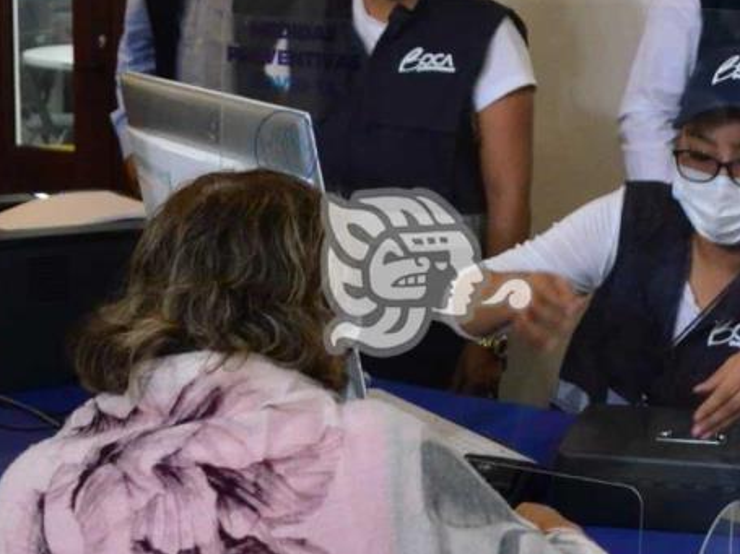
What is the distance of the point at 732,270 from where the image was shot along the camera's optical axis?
63.8 inches

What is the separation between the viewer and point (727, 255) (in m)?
1.62

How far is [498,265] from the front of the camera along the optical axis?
1.77 metres

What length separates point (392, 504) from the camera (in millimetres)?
1254

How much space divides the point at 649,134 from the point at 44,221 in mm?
982

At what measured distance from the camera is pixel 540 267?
176 cm

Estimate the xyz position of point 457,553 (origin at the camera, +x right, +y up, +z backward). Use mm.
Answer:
(73, -230, -1285)

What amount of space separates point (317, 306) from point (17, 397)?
92cm

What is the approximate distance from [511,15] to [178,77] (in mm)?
1261

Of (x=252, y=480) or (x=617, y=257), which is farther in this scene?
(x=617, y=257)

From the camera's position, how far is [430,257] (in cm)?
169

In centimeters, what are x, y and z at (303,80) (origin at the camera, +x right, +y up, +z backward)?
(-9, 26, -201)

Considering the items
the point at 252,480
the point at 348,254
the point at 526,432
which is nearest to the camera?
the point at 252,480

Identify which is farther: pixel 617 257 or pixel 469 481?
pixel 617 257

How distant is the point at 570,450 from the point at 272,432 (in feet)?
1.64

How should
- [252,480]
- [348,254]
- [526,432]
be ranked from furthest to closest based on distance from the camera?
[526,432] → [348,254] → [252,480]

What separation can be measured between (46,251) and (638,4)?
5.27ft

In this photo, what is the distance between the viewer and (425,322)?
171 centimetres

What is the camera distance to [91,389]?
1.42 m

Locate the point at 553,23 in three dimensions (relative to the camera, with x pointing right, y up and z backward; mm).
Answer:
(406, 561, -3402)

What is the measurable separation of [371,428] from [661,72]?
0.72 metres

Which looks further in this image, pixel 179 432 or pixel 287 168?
pixel 287 168

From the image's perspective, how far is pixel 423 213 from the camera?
1723mm
